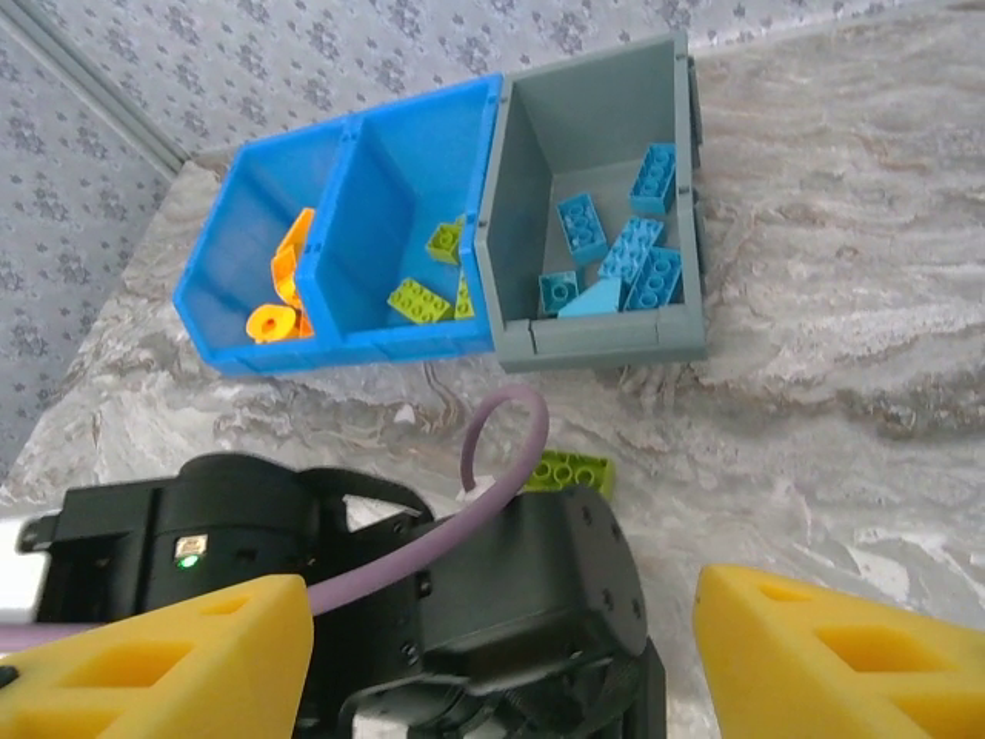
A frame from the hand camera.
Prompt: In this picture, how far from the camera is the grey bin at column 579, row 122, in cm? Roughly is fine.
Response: roughly 54 centimetres

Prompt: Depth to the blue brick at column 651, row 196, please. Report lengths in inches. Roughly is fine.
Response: roughly 20 inches

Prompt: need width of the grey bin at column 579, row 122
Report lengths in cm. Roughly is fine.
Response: roughly 15 centimetres

